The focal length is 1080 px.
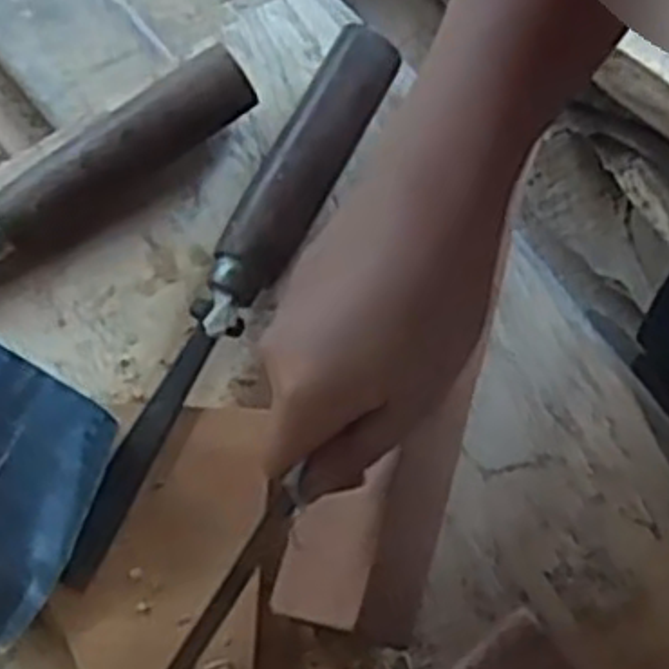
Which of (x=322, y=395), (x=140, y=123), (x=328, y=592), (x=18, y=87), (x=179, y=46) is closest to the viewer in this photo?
(x=322, y=395)

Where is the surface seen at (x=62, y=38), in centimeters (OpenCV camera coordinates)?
(-13.4, -14.5, 54.3)

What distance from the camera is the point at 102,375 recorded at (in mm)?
466

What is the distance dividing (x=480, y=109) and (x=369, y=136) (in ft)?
0.477

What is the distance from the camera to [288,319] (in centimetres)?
35.8

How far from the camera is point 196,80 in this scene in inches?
18.36

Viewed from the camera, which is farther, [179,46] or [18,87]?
[179,46]

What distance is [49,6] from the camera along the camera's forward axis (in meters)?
0.551

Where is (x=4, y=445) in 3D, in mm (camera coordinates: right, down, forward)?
(-134, 45, 442)

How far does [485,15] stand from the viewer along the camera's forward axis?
0.347m

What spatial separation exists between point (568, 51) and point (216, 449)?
204mm

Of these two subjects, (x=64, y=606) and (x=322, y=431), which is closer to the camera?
(x=322, y=431)

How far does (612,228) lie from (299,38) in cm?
68.2

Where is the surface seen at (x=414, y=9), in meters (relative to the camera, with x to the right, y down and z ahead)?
(0.094, -0.375, 1.266)

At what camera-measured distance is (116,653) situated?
0.416 metres

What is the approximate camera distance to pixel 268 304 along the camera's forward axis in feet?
1.539

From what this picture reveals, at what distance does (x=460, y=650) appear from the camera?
0.422 m

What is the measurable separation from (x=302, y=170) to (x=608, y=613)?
22.2cm

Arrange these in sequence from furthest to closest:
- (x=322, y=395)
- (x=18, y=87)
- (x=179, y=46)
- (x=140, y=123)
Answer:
(x=179, y=46), (x=18, y=87), (x=140, y=123), (x=322, y=395)

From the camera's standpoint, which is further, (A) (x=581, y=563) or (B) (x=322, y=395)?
(A) (x=581, y=563)

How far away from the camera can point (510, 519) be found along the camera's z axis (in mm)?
440

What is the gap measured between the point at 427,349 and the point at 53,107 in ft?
0.888

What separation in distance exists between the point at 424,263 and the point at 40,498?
18.8 cm
